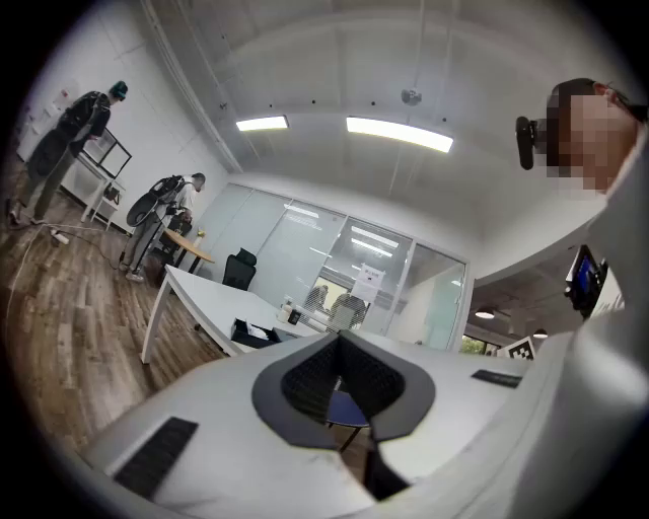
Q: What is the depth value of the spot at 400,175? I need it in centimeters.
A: 260.3 cm
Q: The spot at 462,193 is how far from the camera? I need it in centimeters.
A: 223.3 cm
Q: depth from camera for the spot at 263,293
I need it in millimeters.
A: 2068 mm
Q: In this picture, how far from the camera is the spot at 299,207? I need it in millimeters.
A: 2580 mm
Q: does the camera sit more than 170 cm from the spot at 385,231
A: yes
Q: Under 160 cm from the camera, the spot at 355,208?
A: no
